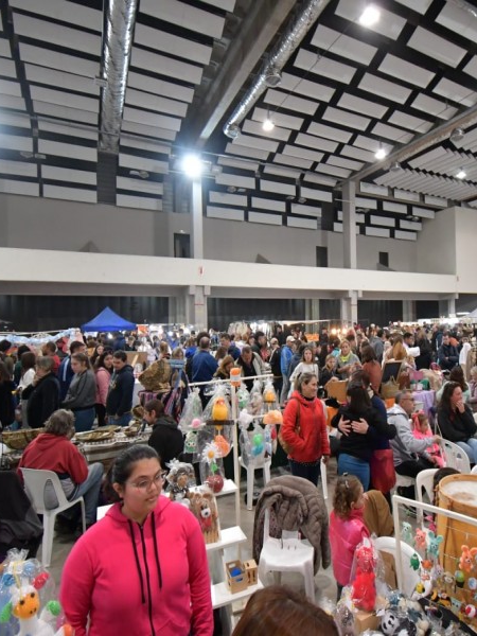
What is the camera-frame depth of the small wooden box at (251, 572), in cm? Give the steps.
Opposite edges: (251, 559), (252, 585)
True size parallel to the image plane ≈ 14.6 cm
Size in the image = √((252 − 251)² + (585 − 559)²) = 26 px
Focal length ≈ 400 px
Distance from the camera = focal length × true size / size in the image = 400 × 14.6 / 26 = 224.6 cm
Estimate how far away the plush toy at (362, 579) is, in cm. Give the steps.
Opposite edges: (364, 539), (364, 611)
True size parallel to the image plane ≈ 29.5 cm
Size in the image = 611 − 539 = 72 px
Distance from the camera = focal length × true size / size in the image = 400 × 29.5 / 72 = 163.9 cm
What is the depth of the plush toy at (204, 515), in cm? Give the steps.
Opposite edges: (199, 488), (209, 543)
True size parallel to the image plane ≈ 32.3 cm
Size in the image = √((209 − 199)² + (543 − 488)²) = 56 px
Distance from the camera = focal length × true size / size in the image = 400 × 32.3 / 56 = 230.7 cm
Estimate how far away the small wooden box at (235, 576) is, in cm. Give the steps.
Opposite edges: (233, 560), (240, 591)
True size parallel to the image plane ≈ 17.7 cm
Size in the image = √((240 − 233)² + (591 − 560)²) = 32 px
Distance from the camera = focal length × true size / size in the image = 400 × 17.7 / 32 = 221.2 cm
